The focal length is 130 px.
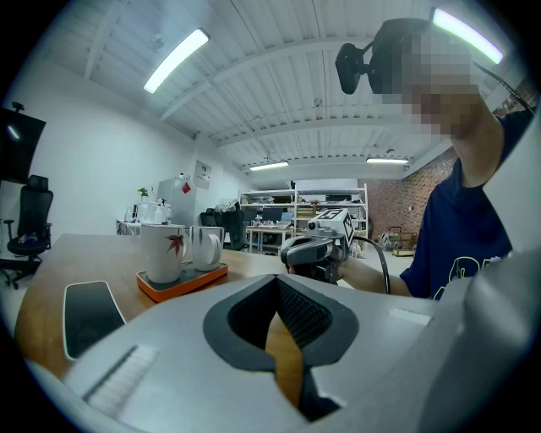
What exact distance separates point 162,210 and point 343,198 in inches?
175.70

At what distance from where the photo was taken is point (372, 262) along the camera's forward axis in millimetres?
2226

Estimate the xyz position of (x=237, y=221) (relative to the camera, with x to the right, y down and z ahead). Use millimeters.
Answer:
(-566, 141, 2001)

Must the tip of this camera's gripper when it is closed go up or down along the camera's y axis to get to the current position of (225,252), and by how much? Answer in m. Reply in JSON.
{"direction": "down", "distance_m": 0.100}

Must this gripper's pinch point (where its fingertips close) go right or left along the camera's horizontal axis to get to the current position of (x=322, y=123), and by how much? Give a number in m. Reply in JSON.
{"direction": "right", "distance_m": 0.980}

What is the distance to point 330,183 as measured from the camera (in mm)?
4422

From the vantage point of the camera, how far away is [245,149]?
3.408 m

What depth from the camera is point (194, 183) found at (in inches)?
101.76

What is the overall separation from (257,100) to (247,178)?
300.0 centimetres

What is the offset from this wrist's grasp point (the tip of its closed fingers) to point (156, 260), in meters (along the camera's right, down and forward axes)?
(-0.181, 0.018, 0.036)

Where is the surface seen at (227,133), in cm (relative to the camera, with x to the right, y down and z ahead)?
(-110.1, -195.5, 276.9)

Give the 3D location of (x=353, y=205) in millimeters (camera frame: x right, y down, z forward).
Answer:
(2213, -175, 3145)

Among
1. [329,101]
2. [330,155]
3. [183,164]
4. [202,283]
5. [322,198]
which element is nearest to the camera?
[202,283]

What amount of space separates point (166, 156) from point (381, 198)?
255.81 inches

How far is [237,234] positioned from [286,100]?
8.042ft

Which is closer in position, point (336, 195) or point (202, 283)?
point (202, 283)

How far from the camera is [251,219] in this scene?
3807 mm

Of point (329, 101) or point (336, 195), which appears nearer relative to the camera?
point (329, 101)

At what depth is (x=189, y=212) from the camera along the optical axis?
2044 millimetres

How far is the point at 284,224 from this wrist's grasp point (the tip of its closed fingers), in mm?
3328

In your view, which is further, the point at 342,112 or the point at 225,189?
the point at 225,189

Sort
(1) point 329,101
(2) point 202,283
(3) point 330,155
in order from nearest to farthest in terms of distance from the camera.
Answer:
(2) point 202,283 < (1) point 329,101 < (3) point 330,155

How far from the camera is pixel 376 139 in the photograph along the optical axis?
233.1 cm

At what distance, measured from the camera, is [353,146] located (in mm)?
2817

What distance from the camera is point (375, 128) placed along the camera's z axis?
2009mm

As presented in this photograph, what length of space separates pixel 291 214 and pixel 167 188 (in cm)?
287.4

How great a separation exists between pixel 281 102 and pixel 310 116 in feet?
2.087
